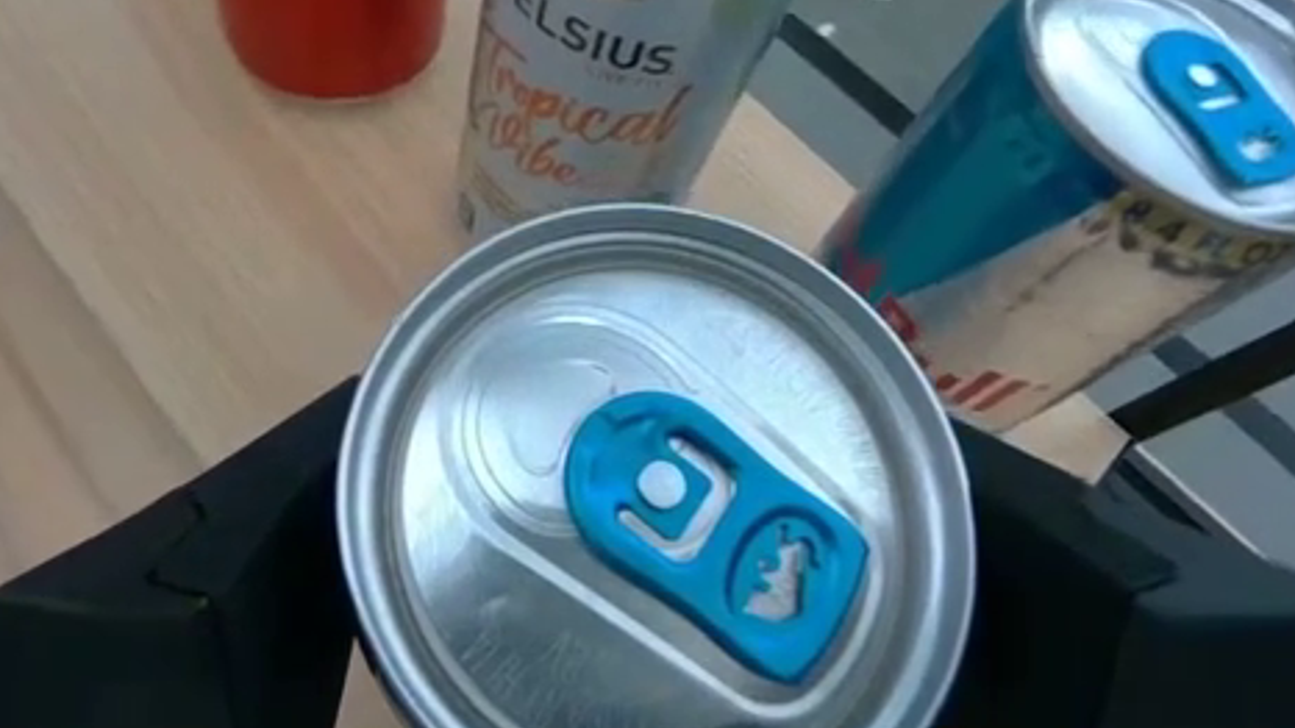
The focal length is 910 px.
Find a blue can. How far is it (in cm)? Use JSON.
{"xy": [1149, 165], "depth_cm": 11.4}
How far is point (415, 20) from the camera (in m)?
0.250
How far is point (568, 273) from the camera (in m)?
0.082
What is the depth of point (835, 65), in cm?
158.9
